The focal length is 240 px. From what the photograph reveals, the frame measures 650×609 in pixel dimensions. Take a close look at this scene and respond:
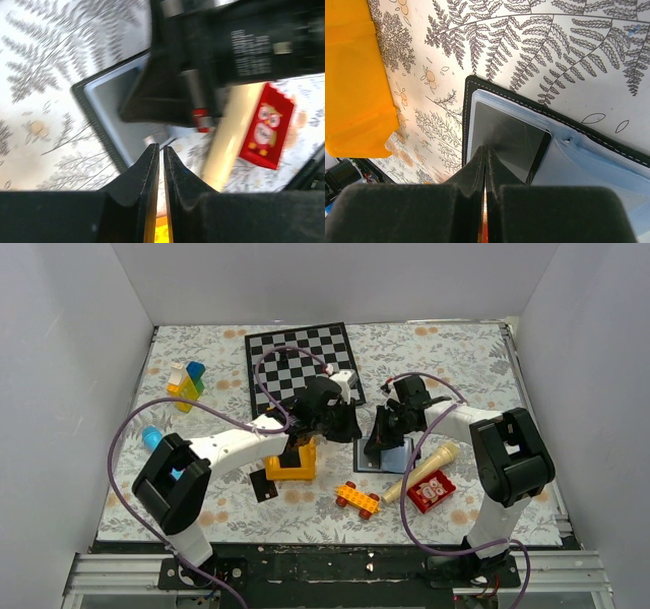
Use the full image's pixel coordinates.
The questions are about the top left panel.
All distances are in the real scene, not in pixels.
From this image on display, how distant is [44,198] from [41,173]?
0.211m

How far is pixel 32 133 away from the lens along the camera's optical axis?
0.702 feet

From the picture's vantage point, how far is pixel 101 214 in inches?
1.57

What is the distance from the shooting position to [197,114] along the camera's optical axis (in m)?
0.171

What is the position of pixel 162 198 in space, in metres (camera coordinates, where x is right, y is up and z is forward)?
(0.000, -0.088, 0.277)

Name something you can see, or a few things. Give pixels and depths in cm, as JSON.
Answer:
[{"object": "holder", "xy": [103, 100], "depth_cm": 23.0}]

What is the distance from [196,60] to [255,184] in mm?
266

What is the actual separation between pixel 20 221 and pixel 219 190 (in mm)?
62

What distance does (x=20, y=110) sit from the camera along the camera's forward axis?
0.209m

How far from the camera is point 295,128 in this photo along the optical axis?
38.9 cm

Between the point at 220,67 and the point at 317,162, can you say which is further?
the point at 317,162

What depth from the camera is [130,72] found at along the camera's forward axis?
244mm

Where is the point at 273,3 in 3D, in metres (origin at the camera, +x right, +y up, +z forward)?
(0.064, 0.068, 0.138)

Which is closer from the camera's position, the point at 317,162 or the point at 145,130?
the point at 145,130

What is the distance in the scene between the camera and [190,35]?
0.469 feet

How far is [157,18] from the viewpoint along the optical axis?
0.159m

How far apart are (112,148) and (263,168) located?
0.768 ft

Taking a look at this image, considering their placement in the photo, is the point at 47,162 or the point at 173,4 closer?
the point at 173,4
